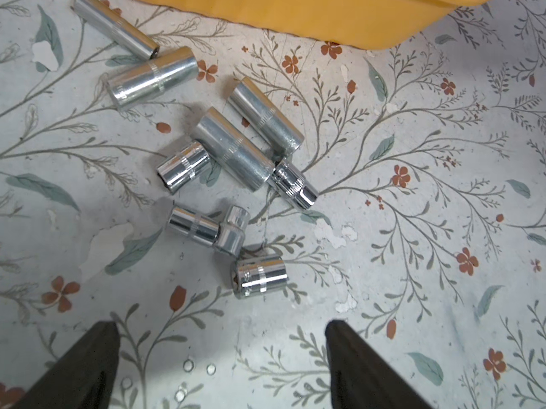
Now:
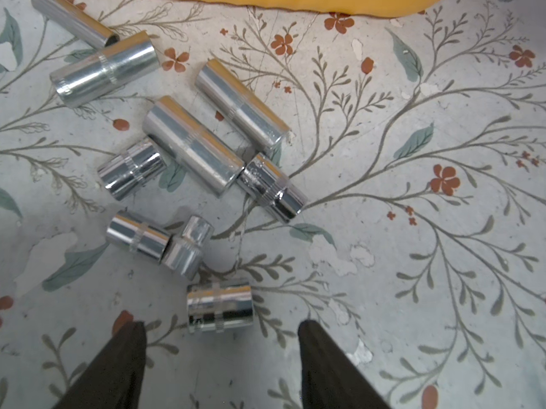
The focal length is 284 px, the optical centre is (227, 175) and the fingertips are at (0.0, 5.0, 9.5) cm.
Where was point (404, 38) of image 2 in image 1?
[375, 66]
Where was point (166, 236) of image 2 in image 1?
[216, 224]
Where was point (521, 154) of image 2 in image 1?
[446, 158]
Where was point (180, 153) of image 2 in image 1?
[226, 156]
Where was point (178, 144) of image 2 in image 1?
[227, 149]
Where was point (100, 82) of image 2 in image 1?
[150, 90]
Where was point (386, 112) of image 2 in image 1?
[364, 124]
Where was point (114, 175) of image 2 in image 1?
[173, 173]
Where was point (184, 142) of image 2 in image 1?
[231, 147]
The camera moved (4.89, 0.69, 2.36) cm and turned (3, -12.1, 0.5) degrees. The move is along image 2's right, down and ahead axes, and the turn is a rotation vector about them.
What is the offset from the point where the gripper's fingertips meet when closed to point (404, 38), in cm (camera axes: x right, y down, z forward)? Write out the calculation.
Same point in image 1: (375, 66)
Lens distortion: small
Without the rotation = (375, 66) rotated by (-3, 12.1, -0.5) degrees = (457, 66)
Disparity in x = 457 − 404 = 53 px
Pixels from centre = 457 − 227 = 230 px
Depth = (focal length × move right − pixels from centre × move ahead) ÷ disparity = (284 × 4.89 − 230 × 2.36) ÷ 53 = (1388.76 − 542.8) ÷ 53 = 845.96 ÷ 53 = 16.0 cm
Right of the camera ≈ 10.0 cm
Down from the camera ≈ -7.3 cm
Offset = (right, down, depth) − fingertips = (10.0, -7.3, 16.0) − (0.0, 5.0, 9.5) = (10.0, -12.3, 6.5) cm
Between the fingers? no
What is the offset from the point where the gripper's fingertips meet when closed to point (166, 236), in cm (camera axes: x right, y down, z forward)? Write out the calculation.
Same point in image 1: (216, 224)
Lens distortion: small
Without the rotation = (216, 224) rotated by (-3, 12.1, -0.5) degrees = (277, 240)
Disparity in x = 277 − 166 = 111 px
Pixels from centre = 277 − 227 = 50 px
Depth = (focal length × move right − pixels from centre × move ahead) ÷ disparity = (284 × 4.89 − 50 × 2.36) ÷ 111 = (1388.76 − 118) ÷ 111 = 1270.76 ÷ 111 = 11.4 cm
Right of the camera ≈ -2.4 cm
Down from the camera ≈ 2.3 cm
Offset = (right, down, depth) − fingertips = (-2.4, 2.3, 11.4) − (0.0, 5.0, 9.5) = (-2.4, -2.7, 1.9) cm
Between the fingers? no
